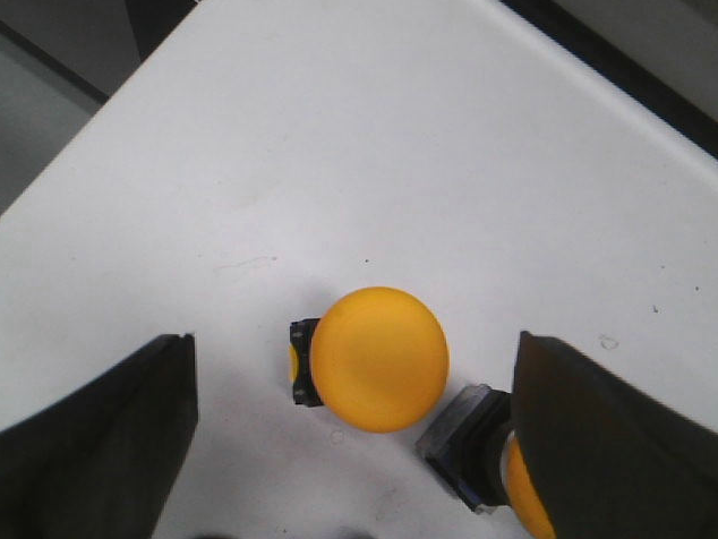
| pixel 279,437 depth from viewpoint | 21 centimeters. |
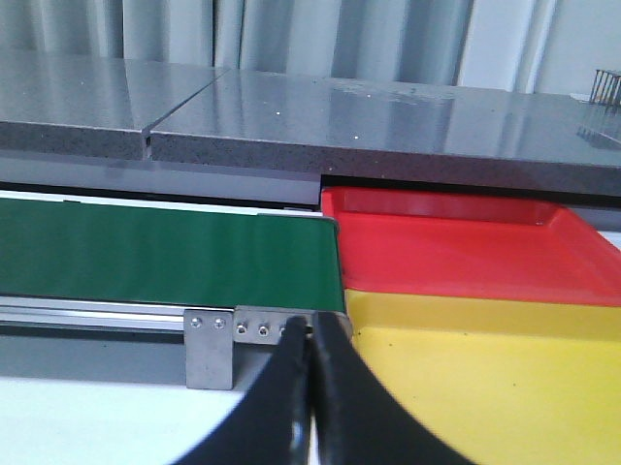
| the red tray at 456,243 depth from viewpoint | 58 centimeters. |
